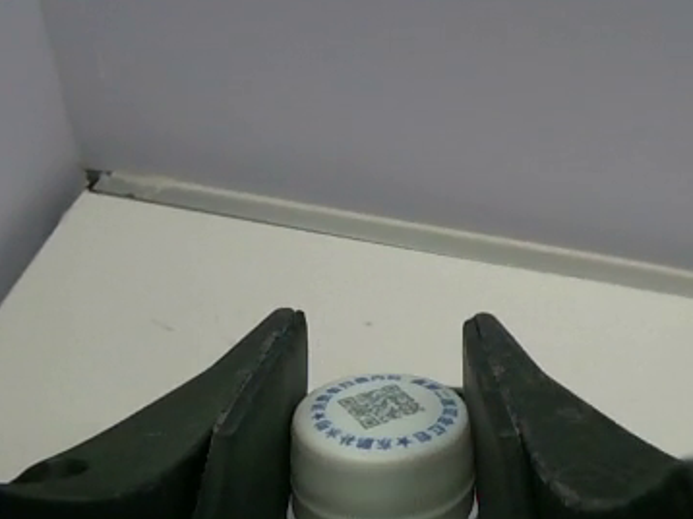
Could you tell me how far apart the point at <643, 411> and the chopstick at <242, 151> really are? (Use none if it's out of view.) none
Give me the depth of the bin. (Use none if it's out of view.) none
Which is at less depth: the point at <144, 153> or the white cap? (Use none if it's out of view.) The white cap.
